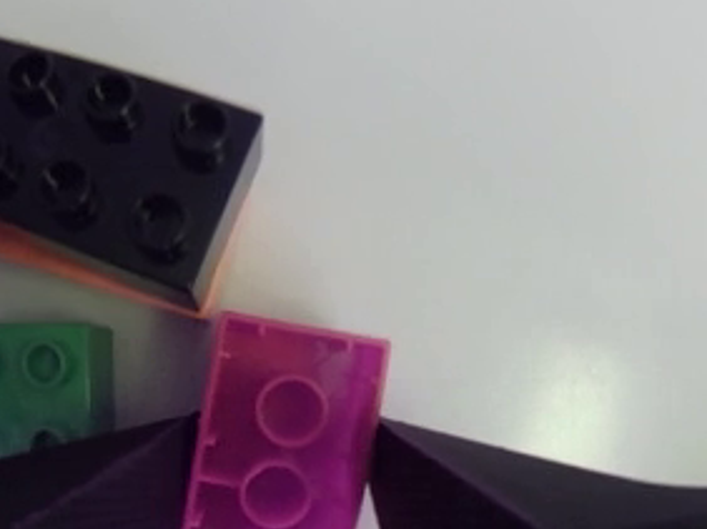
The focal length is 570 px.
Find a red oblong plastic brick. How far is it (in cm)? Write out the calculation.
Location: (272, 495)
Opposite edges: (192, 469), (362, 501)
Apparent size = sqrt((362 - 192)**2 + (501 - 469)**2) = 173 px
Physical size ~ 4.0 cm
Distance = focal length * physical size / apparent size = 570 * 4.0 / 173 = 13.2 cm
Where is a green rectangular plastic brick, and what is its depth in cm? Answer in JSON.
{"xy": [31, 369], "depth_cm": 10.1}
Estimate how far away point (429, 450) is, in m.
0.10
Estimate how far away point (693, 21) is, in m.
0.14
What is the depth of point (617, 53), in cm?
13.7
